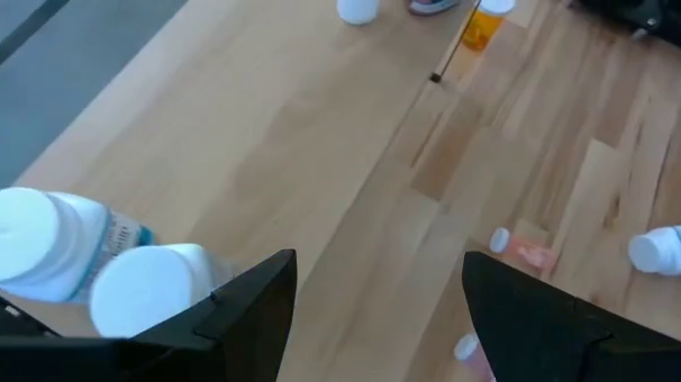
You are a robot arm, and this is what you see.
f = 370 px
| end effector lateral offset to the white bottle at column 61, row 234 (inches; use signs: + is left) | 5 |
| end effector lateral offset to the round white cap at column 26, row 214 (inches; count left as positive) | 6 |
